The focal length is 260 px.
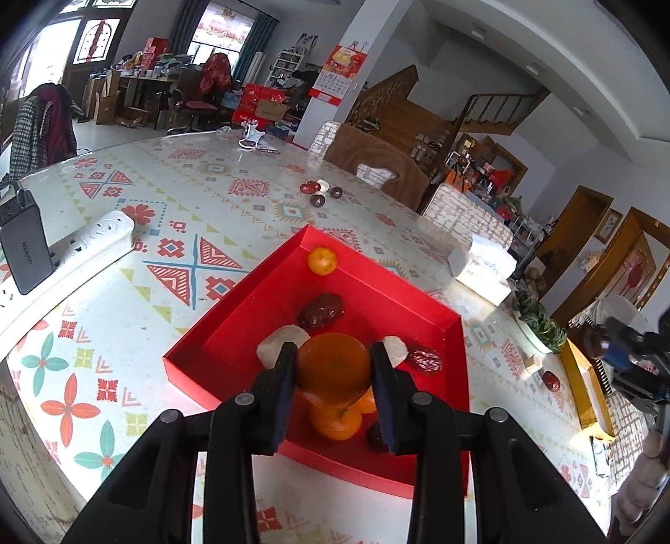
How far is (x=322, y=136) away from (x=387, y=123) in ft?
10.73

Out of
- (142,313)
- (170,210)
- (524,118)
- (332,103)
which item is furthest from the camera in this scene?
(524,118)

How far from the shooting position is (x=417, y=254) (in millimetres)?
491

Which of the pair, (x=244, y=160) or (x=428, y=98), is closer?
(x=244, y=160)

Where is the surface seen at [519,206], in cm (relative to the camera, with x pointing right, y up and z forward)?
(335.1, 136.9, 363.9)

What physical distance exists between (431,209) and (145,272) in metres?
0.95

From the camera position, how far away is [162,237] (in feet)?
0.78

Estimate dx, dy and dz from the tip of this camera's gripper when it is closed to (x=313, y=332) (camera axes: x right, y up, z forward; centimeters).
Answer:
(-1.8, -1.1, 10.3)

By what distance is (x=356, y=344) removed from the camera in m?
0.11

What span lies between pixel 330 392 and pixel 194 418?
54 millimetres

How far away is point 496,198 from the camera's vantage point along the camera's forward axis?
2.47 m

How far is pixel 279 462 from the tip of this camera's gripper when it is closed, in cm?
9.3

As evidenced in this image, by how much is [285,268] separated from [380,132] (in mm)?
3839

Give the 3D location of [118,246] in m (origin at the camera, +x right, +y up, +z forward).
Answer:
(-0.206, 0.034, 0.181)

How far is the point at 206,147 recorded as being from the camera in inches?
18.94

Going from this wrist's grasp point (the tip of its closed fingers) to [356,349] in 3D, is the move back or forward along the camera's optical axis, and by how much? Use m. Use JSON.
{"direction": "back", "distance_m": 0.025}

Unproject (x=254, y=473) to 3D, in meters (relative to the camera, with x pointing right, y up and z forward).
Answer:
(-0.051, -0.123, 0.126)

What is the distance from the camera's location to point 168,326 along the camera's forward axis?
0.17m

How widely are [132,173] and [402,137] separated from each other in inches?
152.87

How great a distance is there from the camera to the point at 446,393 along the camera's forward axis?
0.781ft

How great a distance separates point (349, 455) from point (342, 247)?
0.750ft

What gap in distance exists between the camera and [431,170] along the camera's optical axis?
8.635 feet

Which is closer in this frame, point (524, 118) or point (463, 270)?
point (463, 270)

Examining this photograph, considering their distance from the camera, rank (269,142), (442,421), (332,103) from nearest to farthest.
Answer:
(442,421)
(269,142)
(332,103)

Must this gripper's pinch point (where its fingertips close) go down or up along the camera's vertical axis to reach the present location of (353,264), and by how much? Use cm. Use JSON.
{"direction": "up", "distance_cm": 5.7}

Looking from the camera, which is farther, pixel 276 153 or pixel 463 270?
pixel 276 153

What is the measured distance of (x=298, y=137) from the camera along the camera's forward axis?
2403mm
